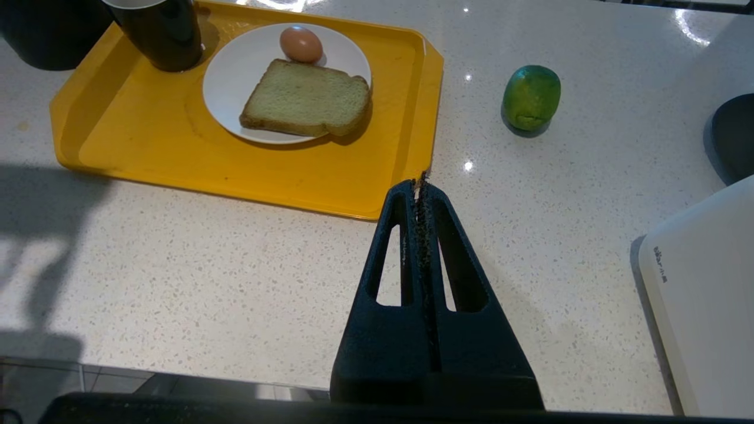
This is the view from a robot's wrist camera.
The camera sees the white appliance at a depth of 30 cm.
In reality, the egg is 6 cm wide.
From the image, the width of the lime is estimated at 6 cm.
